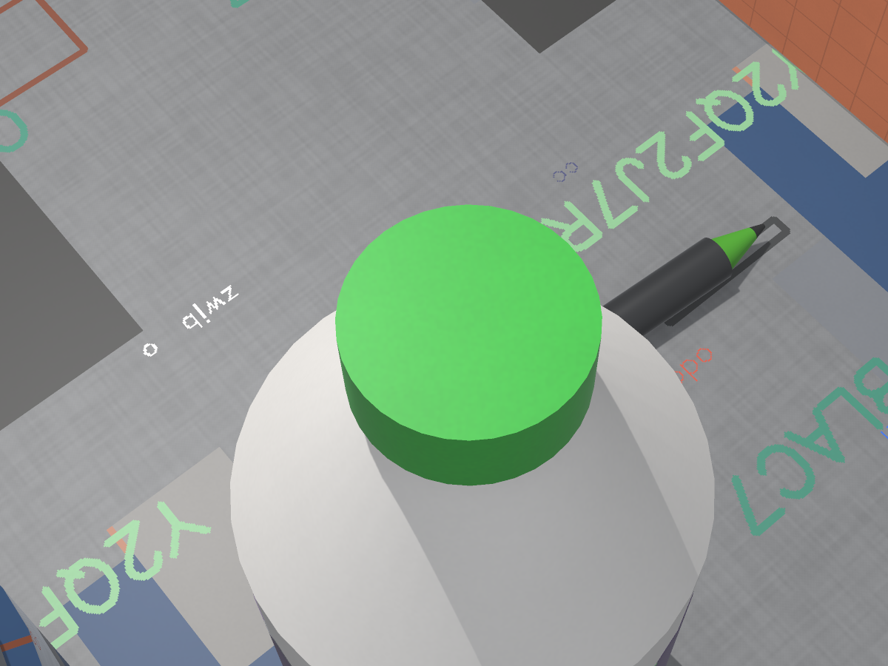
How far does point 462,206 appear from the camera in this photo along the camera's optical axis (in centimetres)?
18.2

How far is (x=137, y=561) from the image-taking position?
330mm

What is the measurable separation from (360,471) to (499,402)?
0.028 meters

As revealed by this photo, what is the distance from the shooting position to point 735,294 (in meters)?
0.356

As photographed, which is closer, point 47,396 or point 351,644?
point 351,644

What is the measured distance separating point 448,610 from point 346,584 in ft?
0.045

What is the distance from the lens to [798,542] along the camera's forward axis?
328 mm

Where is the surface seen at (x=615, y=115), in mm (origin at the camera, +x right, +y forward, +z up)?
(42, 380, 53)

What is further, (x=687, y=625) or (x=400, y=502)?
(x=687, y=625)

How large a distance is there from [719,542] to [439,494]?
157mm

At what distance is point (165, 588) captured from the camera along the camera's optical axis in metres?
0.327

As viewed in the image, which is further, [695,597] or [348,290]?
[695,597]

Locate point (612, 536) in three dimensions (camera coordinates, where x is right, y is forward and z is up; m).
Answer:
(0.021, 0.196, -0.026)

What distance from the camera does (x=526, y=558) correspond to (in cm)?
19.0

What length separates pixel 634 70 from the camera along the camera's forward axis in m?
0.386

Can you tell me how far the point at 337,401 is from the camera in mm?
195

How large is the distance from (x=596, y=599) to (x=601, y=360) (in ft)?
0.100

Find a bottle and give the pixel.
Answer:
(472,465)
